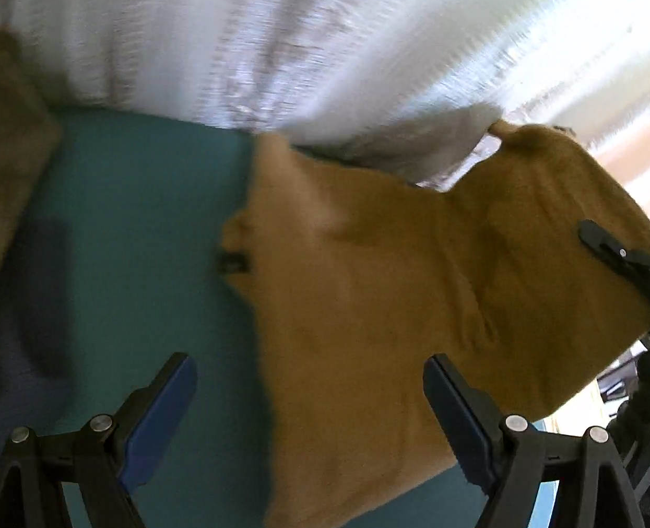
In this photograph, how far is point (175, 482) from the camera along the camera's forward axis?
14.8 cm

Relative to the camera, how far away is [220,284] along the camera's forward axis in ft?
0.742

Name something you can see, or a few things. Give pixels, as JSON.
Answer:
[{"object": "mustard-brown fleece garment", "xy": [384, 297]}]

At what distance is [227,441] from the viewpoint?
0.178 meters

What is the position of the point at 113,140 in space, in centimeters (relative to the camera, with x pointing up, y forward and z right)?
(10.6, 21.8, -18.1)

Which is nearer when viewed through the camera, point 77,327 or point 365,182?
point 77,327

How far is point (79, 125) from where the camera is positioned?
0.668 feet

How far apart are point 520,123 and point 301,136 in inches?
10.94

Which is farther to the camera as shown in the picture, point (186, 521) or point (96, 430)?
point (186, 521)

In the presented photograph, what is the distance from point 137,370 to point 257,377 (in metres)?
0.082

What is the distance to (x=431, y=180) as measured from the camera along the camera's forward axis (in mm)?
422

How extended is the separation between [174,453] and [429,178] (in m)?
0.422

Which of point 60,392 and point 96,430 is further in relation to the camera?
point 60,392

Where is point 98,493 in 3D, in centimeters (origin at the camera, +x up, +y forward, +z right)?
(-4.8, 4.1, -4.6)

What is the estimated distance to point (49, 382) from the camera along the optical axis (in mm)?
128

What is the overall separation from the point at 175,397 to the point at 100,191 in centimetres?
19.1

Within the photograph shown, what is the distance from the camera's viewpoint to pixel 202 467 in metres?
0.162

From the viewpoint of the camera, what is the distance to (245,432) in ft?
0.615
